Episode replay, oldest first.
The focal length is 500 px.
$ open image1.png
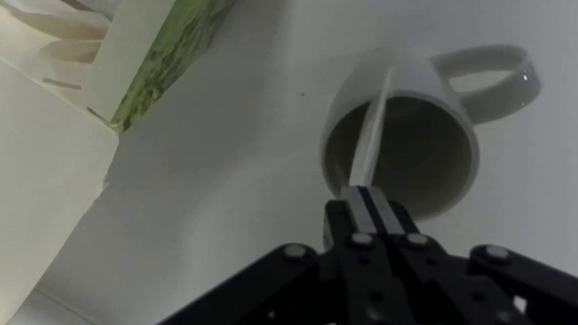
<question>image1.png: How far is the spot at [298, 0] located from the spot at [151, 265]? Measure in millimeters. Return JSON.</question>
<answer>{"value_mm": 285}</answer>
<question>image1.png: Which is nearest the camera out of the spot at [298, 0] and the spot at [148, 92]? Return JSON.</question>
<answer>{"value": "spot at [148, 92]"}</answer>
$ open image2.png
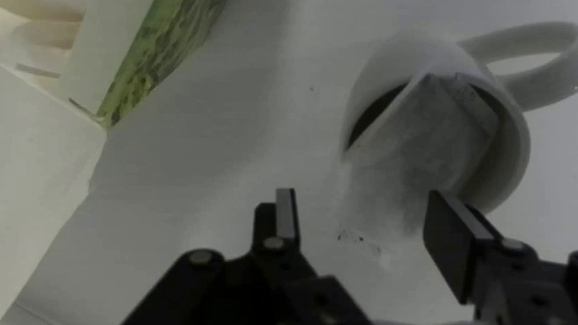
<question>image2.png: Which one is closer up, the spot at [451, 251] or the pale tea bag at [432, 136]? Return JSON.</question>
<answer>{"value": "spot at [451, 251]"}</answer>
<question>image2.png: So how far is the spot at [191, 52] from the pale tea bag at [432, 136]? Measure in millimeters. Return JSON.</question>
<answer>{"value_mm": 159}</answer>
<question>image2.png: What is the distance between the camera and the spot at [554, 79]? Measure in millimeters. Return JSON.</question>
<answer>{"value_mm": 197}</answer>
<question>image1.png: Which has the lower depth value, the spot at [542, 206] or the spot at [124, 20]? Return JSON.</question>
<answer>{"value": "spot at [124, 20]"}</answer>
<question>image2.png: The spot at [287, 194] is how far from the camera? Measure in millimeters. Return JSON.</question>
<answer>{"value_mm": 155}</answer>
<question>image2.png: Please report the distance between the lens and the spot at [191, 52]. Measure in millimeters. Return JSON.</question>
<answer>{"value_mm": 288}</answer>
